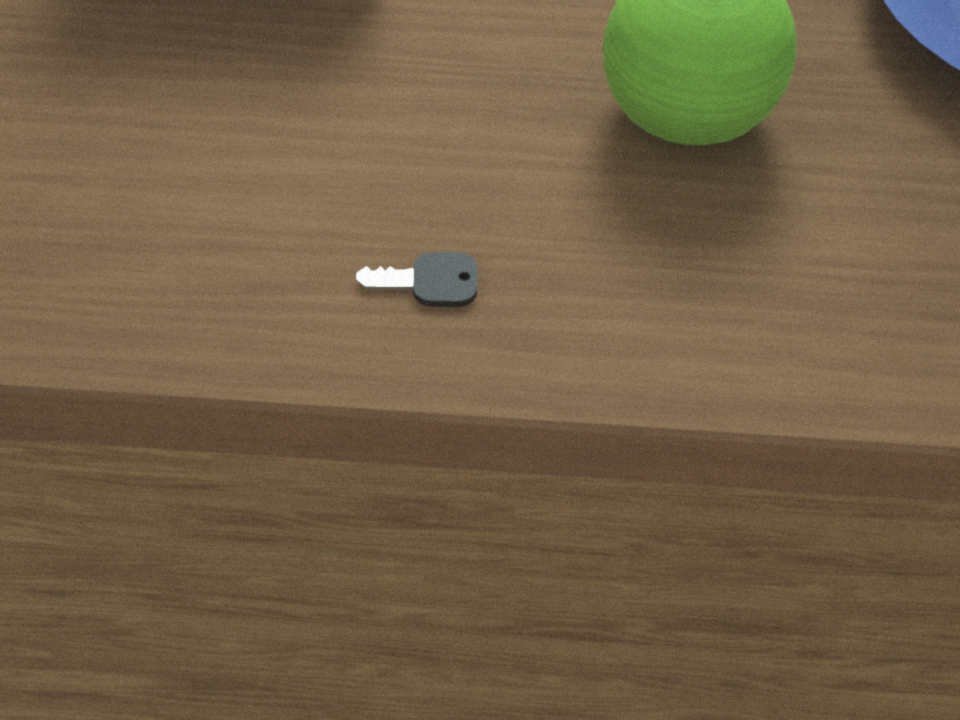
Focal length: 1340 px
Looking at this photo, is the key located at (429, 279) farther from the camera than the surface at (597, 17)?
No
Quick one: depth of the surface at (131, 613)? Answer in metres.
1.246
Tell me if the surface at (363, 168) is beyond 0.29 m from the camera.
Yes
